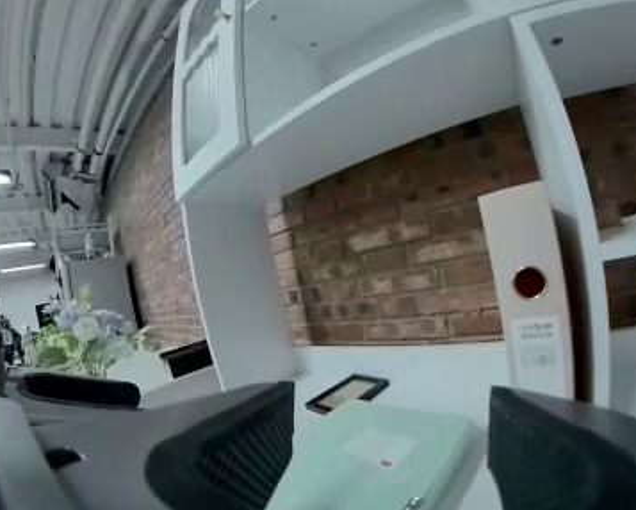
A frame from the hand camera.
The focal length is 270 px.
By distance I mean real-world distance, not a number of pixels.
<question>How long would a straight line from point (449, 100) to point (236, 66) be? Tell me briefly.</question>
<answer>0.376 m</answer>
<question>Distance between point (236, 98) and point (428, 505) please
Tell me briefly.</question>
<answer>Best guess: 0.620 m.</answer>
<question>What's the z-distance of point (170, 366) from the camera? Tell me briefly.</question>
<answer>About 0.993 m from the camera.</answer>
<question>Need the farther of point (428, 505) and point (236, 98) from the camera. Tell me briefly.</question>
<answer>Point (236, 98) is further away.</answer>
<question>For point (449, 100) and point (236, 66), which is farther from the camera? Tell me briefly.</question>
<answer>Looks like point (236, 66).</answer>
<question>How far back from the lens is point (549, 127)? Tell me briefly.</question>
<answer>That's 0.180 m.</answer>
